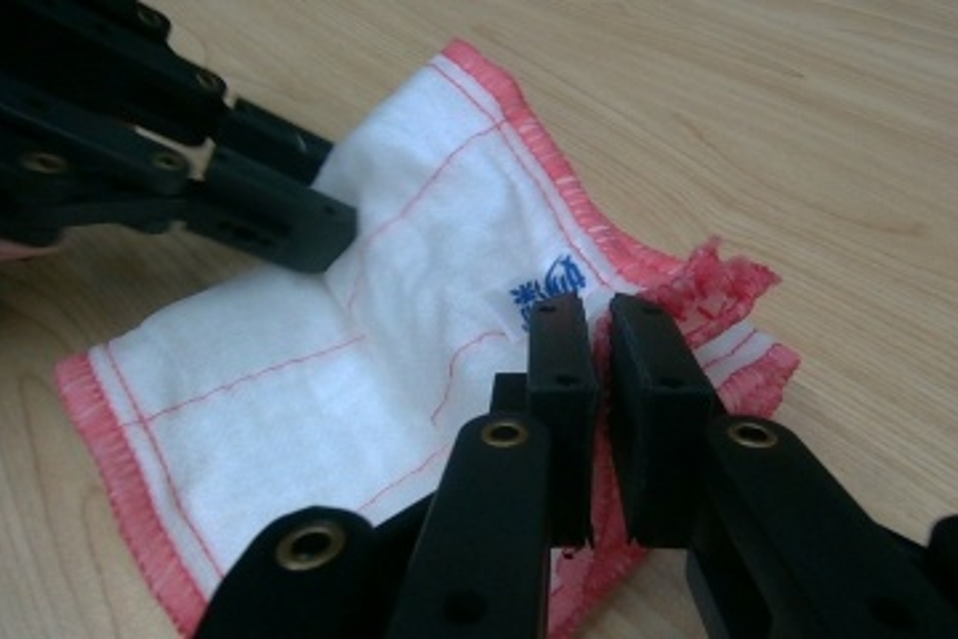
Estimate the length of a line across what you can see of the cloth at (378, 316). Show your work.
Real size ≈ 12.0 cm
Endpoints: (78, 430), (613, 227)
Size in pixels = √((613 − 78)² + (430 − 227)²) = 572 px
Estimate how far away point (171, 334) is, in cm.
14.3
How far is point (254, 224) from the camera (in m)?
0.141
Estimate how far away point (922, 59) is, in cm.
24.9
